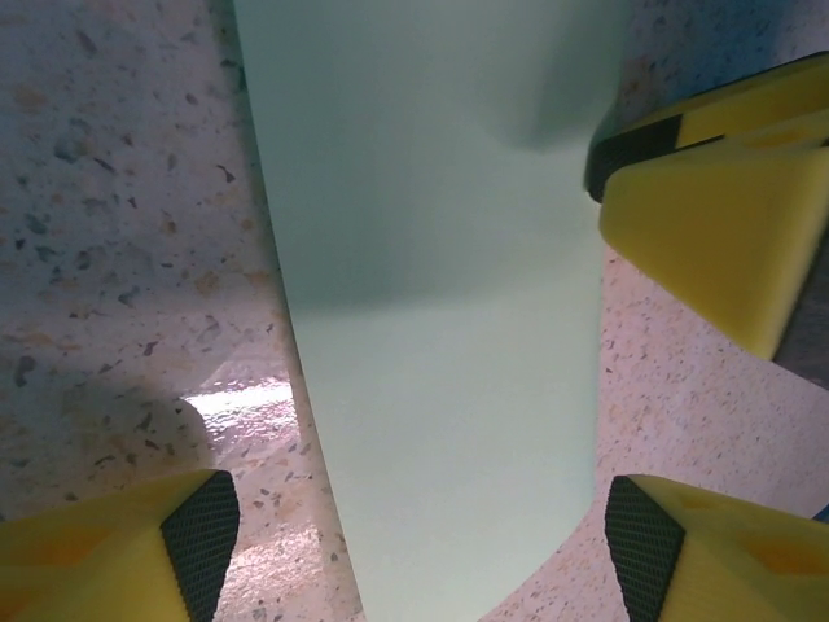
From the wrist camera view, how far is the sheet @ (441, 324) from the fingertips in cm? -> The sheet @ (441, 324) lies roughly 4 cm from the fingertips.
